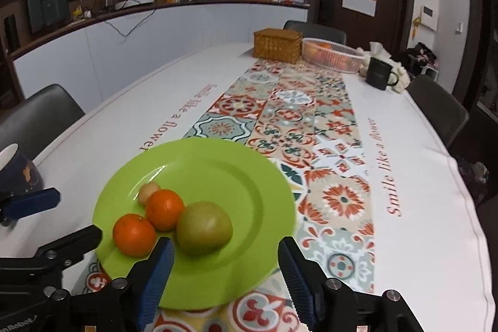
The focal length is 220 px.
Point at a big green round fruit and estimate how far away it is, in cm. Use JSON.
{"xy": [204, 228], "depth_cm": 17.9}
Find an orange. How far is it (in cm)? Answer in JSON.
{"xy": [133, 231], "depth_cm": 17.7}
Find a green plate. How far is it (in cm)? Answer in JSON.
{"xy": [227, 173], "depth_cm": 26.9}
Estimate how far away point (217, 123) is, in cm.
36.8
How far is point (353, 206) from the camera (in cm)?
23.9
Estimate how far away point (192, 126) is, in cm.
36.4
